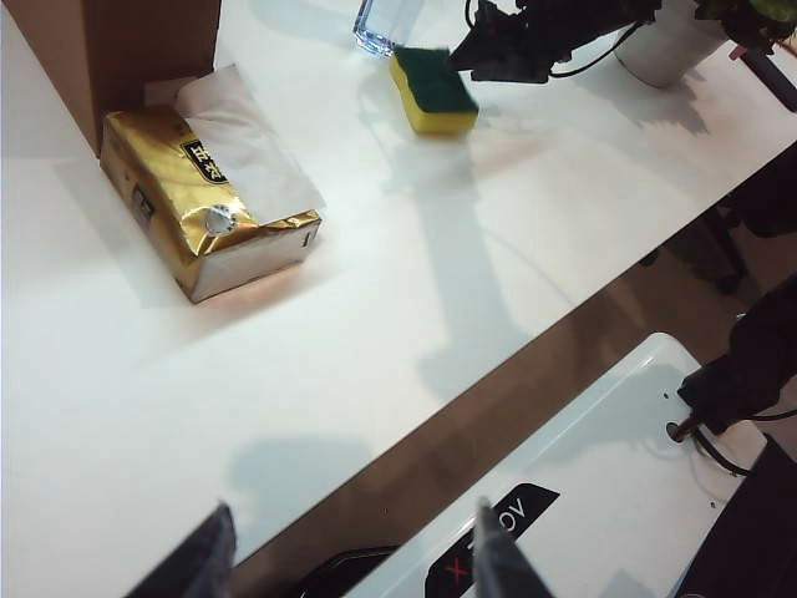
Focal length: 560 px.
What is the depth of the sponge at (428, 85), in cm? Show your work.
Real size ~ 11.0 cm
Endpoints: (410, 48), (454, 136)
Size in pixels = sqrt((454 - 410)**2 + (136 - 48)**2) = 98 px
Distance from the camera = focal length * real size / size in pixels = 560 * 11.0 / 98 = 62.9 cm
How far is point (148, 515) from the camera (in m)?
0.334
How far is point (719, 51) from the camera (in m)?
1.104
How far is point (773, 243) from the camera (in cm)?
243.1
